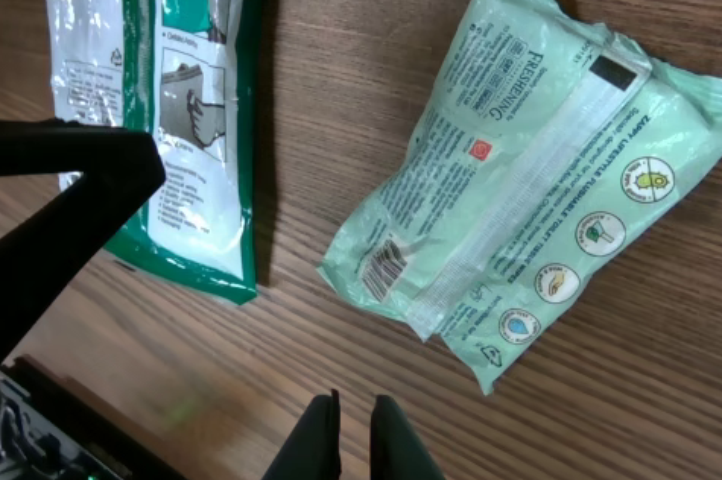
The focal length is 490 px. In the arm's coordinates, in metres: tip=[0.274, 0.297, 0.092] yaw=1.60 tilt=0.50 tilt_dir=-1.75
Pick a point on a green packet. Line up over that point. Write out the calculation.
Green packet: at (573, 132)
Spot straight below the gripper: (468, 278)
Gap right in the picture ≈ 0.025 m
Gap up in the picture ≈ 0.047 m
Picture right, in the arm's axes = (cos(yaw), sin(yaw)) = (cos(1.60), sin(1.60)) = (-0.029, 1.000)
Picture up, in the arm's axes = (-sin(yaw), cos(yaw)) = (-1.000, -0.029)
Move = gap right · picture right + gap up · picture up = 0.025 · (-0.029, 1.000) + 0.047 · (-1.000, -0.029) = (-0.048, 0.024) m
New position = tip + move = (0.274, 0.297) + (-0.048, 0.024) = (0.226, 0.321) m
Distance to move = √((-0.048)² + 0.024²) = 0.054 m
Lined up to begin with (within 0.02 m)? 0.054 ≥ 0.02, so no
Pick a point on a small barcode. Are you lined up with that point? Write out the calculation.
Small barcode: at (386, 263)
Spot straight below the gripper: (468, 278)
Gap right in the picture ≈ -0.030 m
Gap up in the picture ≈ -0.002 m
Picture right, in the arm's axes = (cos(yaw), sin(yaw)) = (cos(1.60), sin(1.60)) = (-0.029, 1.000)
Picture up, in the arm's axes = (-sin(yaw), cos(yaw)) = (-1.000, -0.029)
Move = gap right · picture right + gap up · picture up = -0.030 · (-0.029, 1.000) + (-0.002) · (-1.000, -0.029) = (0.003, -0.030) m
New position = tip + move = (0.274, 0.297) + (0.003, -0.030) = (0.277, 0.267) m
Distance to move = √(0.003² + (-0.030)²) = 0.030 m
Lined up (within 0.02 m)? 0.030 ≥ 0.02, so no
